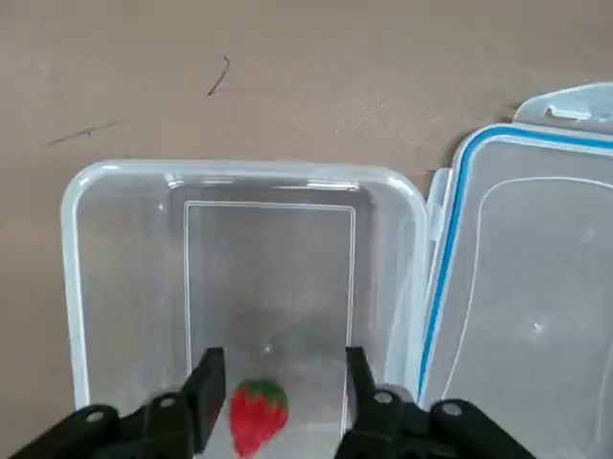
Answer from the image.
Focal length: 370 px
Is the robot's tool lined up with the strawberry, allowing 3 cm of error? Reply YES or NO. NO
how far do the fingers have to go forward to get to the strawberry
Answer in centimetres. 2.3 cm
